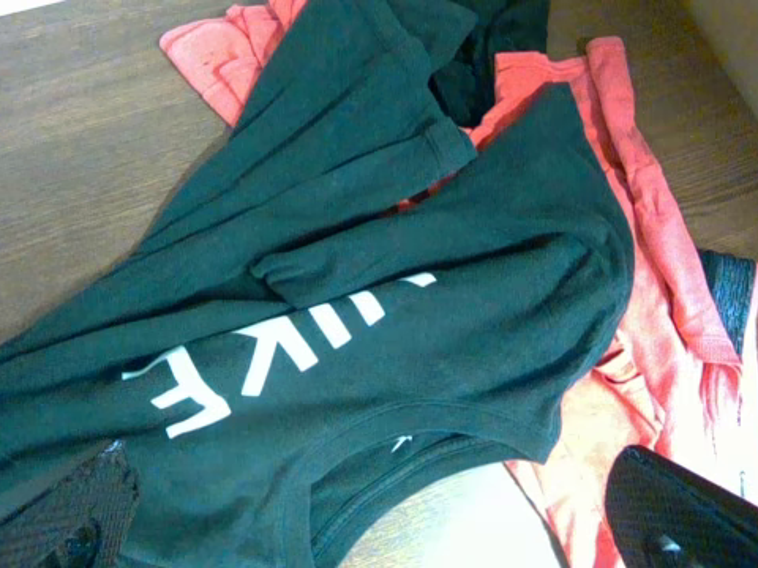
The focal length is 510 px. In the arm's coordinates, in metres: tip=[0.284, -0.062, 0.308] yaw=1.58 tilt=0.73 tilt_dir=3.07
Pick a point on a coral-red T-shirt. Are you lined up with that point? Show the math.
Coral-red T-shirt: at (652, 237)
Where the gripper would land if it went straight down: (343, 448)
Offset right in the picture ≈ 0.259 m
Offset up in the picture ≈ 0.171 m
Picture right, in the arm's axes = (cos(yaw), sin(yaw)) = (cos(1.58), sin(1.58)) = (-0.009, 1.000)
Picture up, in the arm's axes = (-sin(yaw), cos(yaw)) = (-1.000, -0.009)
Move = offset right × picture right + offset up × picture up = 0.259 × (-0.009, 1.000) + 0.171 × (-1.000, -0.009) = (-0.173, 0.257) m
New position = tip + move = (0.284, -0.062) + (-0.173, 0.257) = (0.111, 0.195) m
Distance to move = √((-0.173)² + 0.257²) = 0.310 m
Lined up (within 0.02 m)? 0.310 ≥ 0.02, so no
